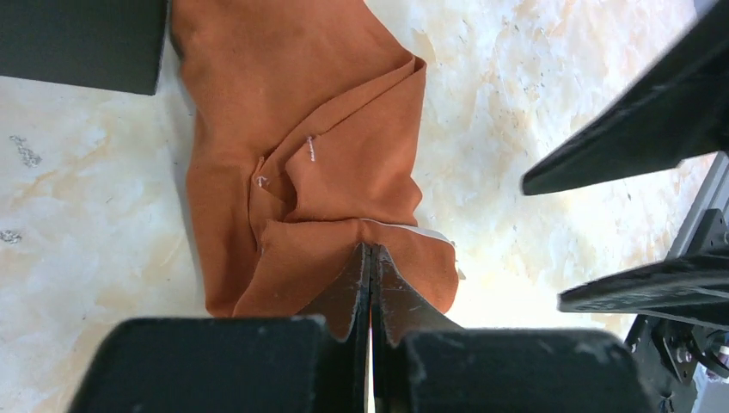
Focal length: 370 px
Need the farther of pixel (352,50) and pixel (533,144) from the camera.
pixel (533,144)

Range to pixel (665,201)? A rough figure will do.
36 centimetres

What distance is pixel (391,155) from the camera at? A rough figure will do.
17 centimetres

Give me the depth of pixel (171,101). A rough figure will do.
13 centimetres

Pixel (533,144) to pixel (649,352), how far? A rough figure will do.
22 centimetres

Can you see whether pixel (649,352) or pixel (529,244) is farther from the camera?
pixel (649,352)

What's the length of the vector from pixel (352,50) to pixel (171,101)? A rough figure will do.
8 centimetres

